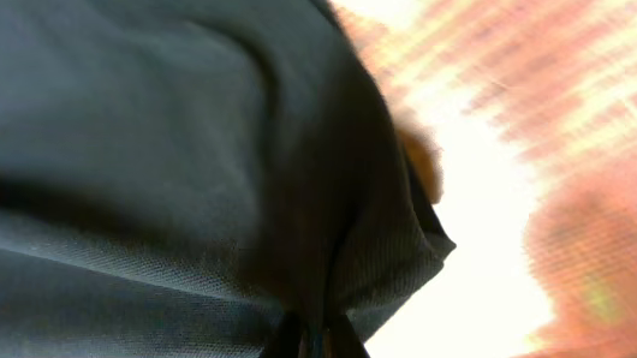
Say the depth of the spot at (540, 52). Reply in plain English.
Maybe 134 mm.
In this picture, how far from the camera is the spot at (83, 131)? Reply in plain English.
Close to 182 mm.
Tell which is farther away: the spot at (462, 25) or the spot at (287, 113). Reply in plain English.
I'd go with the spot at (287, 113).
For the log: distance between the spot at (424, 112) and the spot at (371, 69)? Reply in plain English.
It's about 27 mm.
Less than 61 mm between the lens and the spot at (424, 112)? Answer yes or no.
No
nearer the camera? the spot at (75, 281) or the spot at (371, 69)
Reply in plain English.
The spot at (371, 69) is in front.
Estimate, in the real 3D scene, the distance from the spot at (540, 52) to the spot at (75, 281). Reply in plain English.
They're about 252 mm apart.
